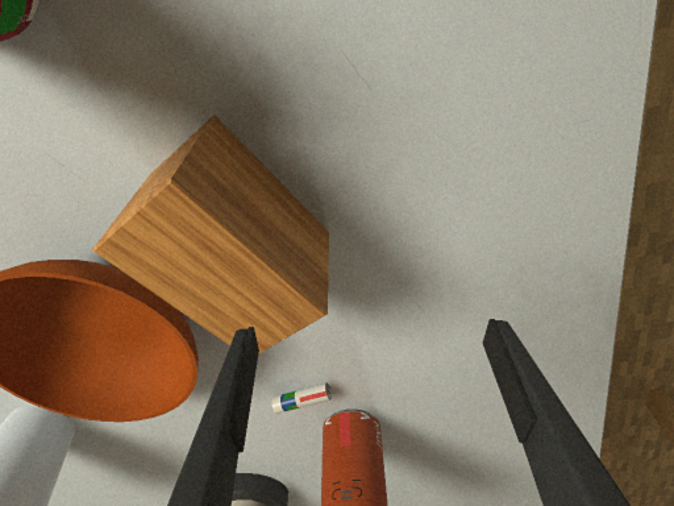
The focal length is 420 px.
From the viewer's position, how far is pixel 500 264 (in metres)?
0.277

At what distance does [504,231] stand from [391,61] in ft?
0.413

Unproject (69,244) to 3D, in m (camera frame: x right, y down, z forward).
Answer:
(-0.170, -0.005, 0.265)

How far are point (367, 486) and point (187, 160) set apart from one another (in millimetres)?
276

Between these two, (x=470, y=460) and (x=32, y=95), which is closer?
(x=32, y=95)

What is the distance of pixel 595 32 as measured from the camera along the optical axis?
7.64 inches

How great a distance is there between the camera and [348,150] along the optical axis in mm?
228

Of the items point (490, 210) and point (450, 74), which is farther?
point (490, 210)

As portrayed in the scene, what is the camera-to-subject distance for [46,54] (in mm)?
199

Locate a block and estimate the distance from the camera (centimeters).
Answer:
(224,241), 17.5 centimeters

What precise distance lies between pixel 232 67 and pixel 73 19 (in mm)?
72

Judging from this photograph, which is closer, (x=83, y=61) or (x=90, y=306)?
(x=83, y=61)

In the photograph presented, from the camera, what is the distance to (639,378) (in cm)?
184.1

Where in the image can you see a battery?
(302, 398)

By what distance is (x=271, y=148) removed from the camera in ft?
0.746

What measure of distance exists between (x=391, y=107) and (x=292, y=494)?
446mm

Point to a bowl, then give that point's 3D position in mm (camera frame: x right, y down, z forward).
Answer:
(92,343), at (-183, 68, 314)

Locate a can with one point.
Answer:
(353,460)

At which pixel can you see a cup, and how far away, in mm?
[32,455], 341 mm

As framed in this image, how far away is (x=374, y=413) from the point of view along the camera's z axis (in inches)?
14.97

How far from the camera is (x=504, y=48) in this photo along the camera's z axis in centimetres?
19.8

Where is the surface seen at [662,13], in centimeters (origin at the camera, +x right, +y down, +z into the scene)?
(77.2, -56.6, 99.3)
